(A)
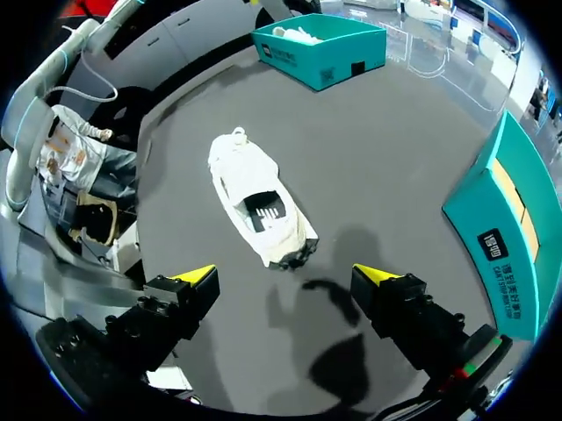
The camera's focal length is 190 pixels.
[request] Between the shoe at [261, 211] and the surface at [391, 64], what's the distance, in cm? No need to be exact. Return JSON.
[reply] {"result_cm": 64}
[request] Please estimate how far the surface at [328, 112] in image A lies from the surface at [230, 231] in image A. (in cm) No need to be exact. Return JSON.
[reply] {"result_cm": 33}
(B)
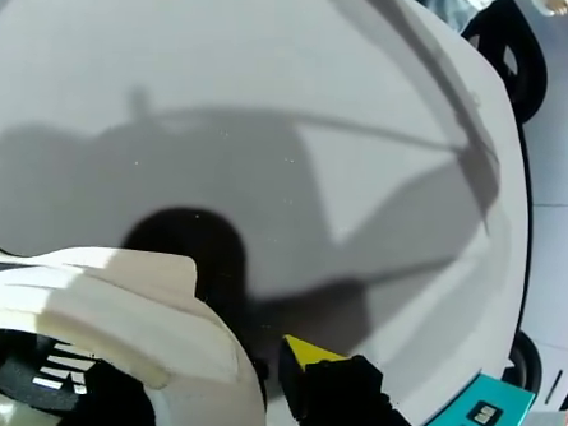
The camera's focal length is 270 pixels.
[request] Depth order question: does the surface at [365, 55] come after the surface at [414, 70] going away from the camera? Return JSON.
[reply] {"result": false}
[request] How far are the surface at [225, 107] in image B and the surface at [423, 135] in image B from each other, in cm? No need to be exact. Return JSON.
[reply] {"result_cm": 19}
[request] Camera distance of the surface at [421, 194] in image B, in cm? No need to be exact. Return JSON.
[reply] {"result_cm": 23}
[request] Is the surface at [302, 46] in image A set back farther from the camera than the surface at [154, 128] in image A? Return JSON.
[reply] {"result": false}
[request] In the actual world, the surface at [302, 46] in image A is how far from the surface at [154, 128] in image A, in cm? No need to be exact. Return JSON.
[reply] {"result_cm": 63}
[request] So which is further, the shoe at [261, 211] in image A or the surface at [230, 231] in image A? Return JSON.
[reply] {"result": "surface at [230, 231] in image A"}
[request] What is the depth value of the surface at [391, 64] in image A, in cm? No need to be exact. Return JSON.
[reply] {"result_cm": 42}
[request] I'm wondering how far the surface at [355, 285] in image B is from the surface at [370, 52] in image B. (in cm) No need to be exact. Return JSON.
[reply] {"result_cm": 21}
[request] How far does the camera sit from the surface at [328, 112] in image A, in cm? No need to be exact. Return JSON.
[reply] {"result_cm": 38}
